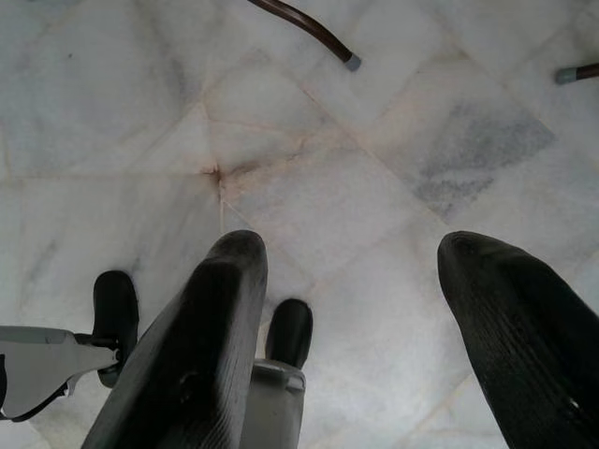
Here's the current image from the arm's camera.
- Based on this photo, what's the distance between the surface at <203, 79> and the surface at <596, 233>?
- roughly 74.6 centimetres
- Straight-line distance, the surface at <336, 236> to the surface at <73, 238>?
- Looks like 47.5 centimetres.
- Please tell me the depth of the surface at <413, 427> as seen from the camera.
- About 62.2 centimetres from the camera.
